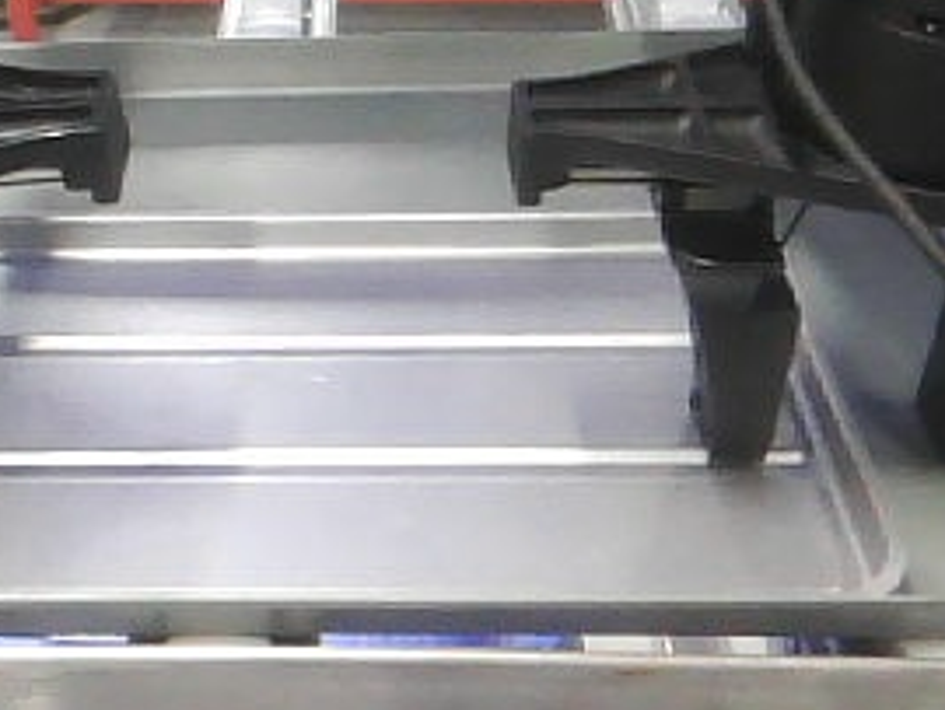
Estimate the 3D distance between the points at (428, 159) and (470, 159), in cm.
1.3
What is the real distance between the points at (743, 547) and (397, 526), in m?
0.07
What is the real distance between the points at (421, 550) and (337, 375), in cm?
6.2
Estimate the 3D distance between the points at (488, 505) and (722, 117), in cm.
10.1
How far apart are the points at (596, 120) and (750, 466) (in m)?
0.10
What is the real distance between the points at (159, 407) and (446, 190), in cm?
12.8
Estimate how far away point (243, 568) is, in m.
0.37
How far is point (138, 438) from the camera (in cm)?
40.1
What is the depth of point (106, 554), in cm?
36.7
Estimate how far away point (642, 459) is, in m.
0.39
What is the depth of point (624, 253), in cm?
45.9
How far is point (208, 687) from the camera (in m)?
0.32
